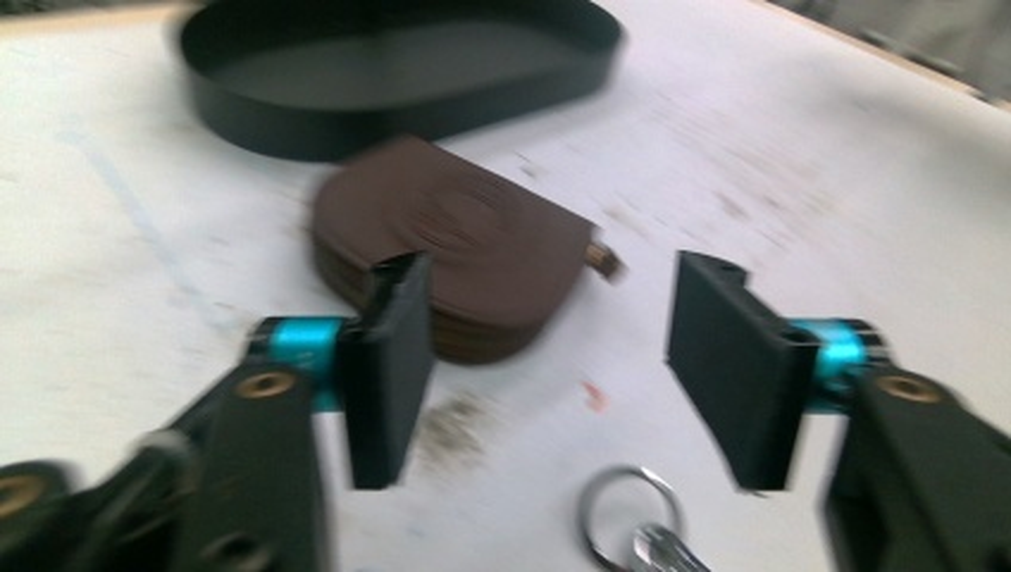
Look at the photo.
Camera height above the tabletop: 15.8 centimetres
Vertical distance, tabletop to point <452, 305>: 2.7 centimetres
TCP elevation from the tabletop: 7.3 centimetres
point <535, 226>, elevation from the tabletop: 2.8 centimetres
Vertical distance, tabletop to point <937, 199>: 0.0 centimetres
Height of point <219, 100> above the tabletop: 2.2 centimetres
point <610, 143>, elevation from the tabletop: 0.0 centimetres
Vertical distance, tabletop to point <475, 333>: 2.0 centimetres
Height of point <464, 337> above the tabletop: 1.6 centimetres
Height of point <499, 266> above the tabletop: 2.8 centimetres
